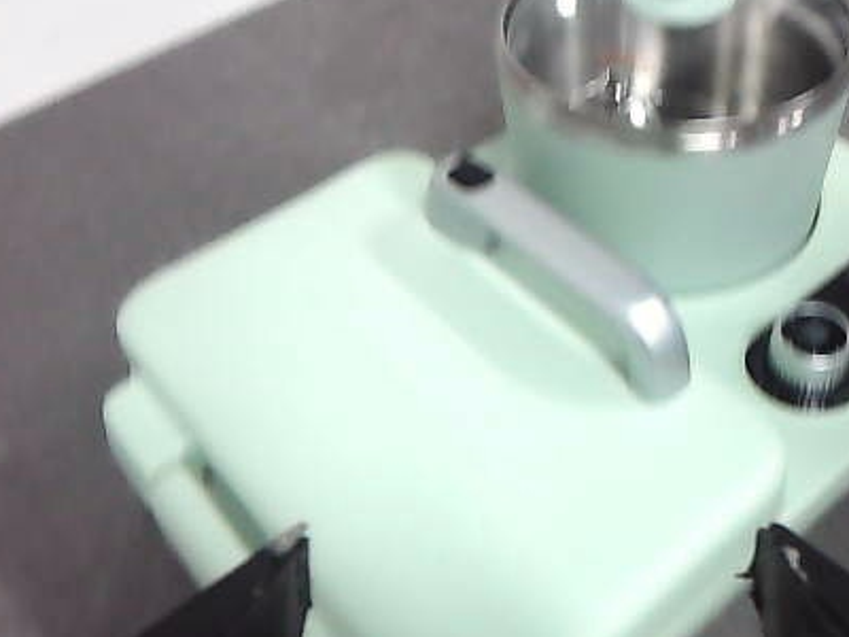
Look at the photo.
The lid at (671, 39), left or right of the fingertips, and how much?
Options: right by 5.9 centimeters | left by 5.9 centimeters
right by 5.9 centimeters
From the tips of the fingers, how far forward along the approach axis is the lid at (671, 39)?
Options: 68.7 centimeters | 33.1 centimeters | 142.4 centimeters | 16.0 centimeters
33.1 centimeters
